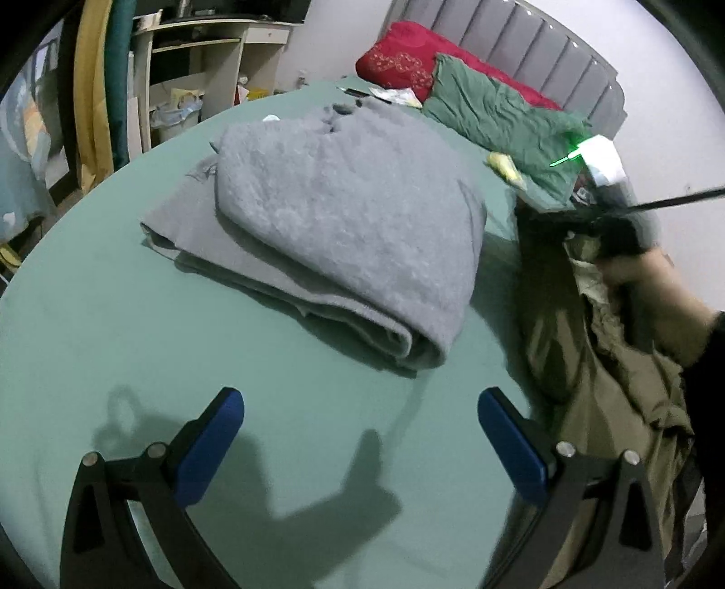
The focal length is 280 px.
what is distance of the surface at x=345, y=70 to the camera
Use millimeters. 1234
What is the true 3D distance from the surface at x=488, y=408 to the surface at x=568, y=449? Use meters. 0.043
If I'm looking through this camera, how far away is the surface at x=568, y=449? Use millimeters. 64
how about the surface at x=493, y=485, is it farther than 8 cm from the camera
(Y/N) Y.
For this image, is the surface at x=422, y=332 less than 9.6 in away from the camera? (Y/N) Y.
